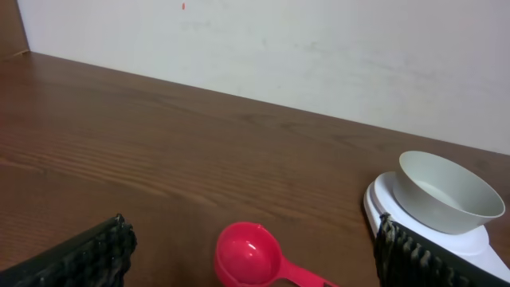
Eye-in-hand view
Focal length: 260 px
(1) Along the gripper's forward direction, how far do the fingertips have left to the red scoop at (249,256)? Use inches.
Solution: Estimated 4.5 in.
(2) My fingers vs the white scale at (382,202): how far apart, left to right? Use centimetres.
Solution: Looks like 16.1 cm right.
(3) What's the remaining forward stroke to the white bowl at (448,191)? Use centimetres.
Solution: Approximately 22.3 cm.
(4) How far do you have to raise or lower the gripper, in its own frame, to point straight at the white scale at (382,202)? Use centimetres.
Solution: It's 14.2 cm down.
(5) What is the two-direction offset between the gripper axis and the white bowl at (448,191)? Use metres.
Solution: The gripper should go 0.267 m right and 0.146 m down.
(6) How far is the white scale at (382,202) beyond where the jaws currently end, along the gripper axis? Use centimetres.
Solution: Approximately 19.3 cm.
